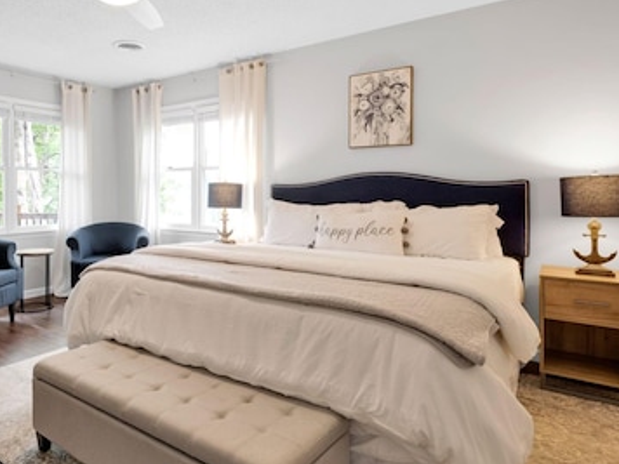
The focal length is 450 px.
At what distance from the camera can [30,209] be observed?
15.5 feet

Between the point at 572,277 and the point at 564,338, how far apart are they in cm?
63

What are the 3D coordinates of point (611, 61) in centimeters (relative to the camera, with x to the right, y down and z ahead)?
(189, -112, 332)

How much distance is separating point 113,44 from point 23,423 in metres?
3.20

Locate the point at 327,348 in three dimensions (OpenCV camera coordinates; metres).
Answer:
(0.05, 0.42, 1.77)

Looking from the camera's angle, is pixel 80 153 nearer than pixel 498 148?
No

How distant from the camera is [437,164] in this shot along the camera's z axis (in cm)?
386

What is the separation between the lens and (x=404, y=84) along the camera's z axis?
12.7 feet

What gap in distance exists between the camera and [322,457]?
1.58 meters

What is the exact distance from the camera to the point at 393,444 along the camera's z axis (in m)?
1.72

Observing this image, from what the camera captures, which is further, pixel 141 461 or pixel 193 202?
pixel 193 202

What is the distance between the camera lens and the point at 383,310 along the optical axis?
5.66 ft

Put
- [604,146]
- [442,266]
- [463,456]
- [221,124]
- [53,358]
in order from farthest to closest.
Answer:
[221,124] > [604,146] > [442,266] > [53,358] > [463,456]

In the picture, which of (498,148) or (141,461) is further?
(498,148)

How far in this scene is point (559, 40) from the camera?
342cm

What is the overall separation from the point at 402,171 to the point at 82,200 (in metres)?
3.69

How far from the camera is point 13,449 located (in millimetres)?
1998

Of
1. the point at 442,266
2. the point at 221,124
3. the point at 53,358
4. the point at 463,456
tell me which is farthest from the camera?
the point at 221,124

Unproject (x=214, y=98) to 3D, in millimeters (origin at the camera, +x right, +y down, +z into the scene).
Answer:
(-1086, -1516, 4920)

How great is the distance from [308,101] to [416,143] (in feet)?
3.53

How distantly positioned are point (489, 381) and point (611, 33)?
273 cm

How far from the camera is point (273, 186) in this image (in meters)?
4.45

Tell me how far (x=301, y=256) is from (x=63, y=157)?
11.9 ft
